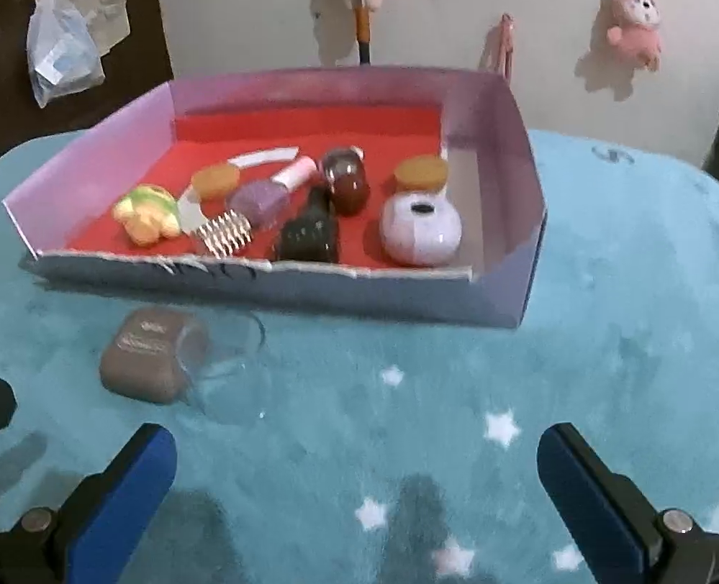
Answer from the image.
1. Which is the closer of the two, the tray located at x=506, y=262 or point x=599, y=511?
Point x=599, y=511
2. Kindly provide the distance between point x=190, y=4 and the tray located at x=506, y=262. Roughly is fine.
1435 mm
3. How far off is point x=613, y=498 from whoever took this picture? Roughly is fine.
72 mm
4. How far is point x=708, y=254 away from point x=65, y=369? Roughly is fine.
421 mm
